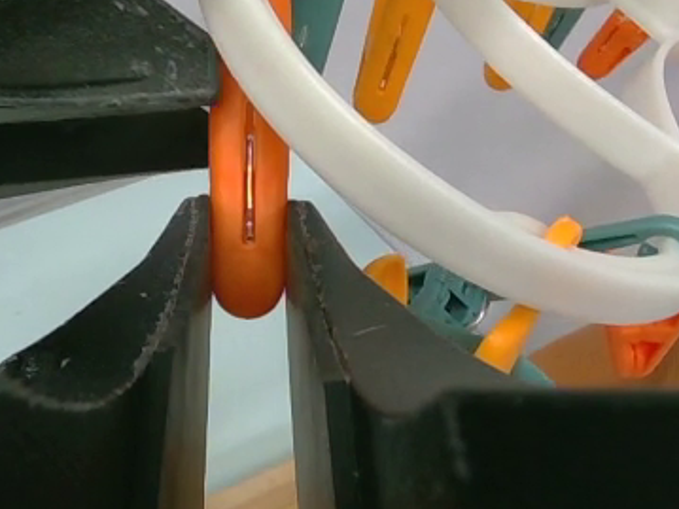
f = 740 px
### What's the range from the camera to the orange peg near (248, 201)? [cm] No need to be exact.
Roughly 15 centimetres.

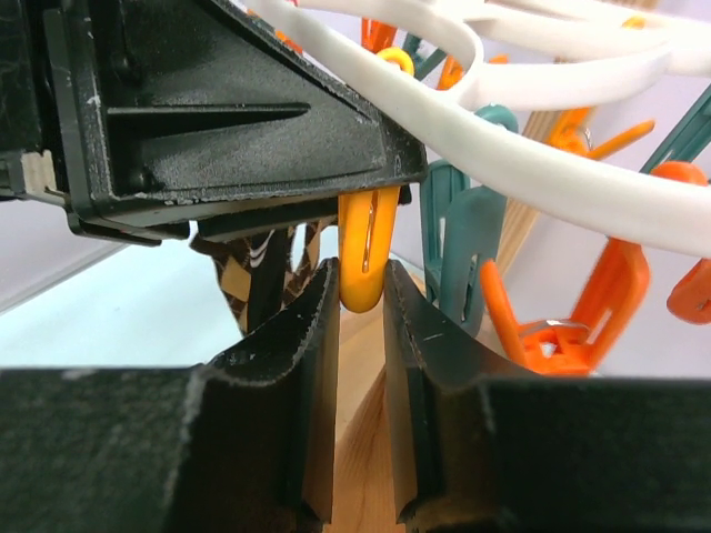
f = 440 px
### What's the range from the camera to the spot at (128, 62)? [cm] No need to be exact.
Roughly 12 centimetres.

